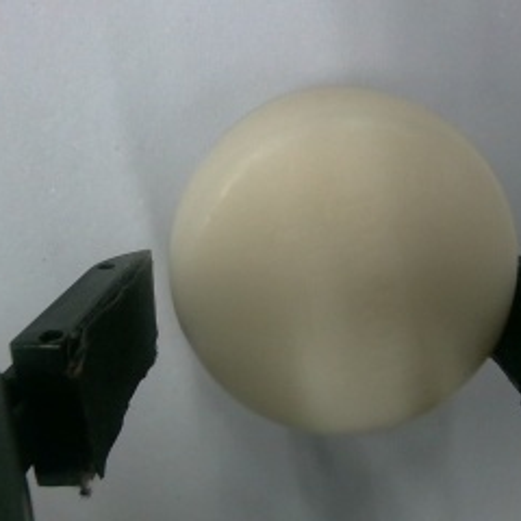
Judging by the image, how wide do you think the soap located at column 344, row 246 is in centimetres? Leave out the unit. 6.2
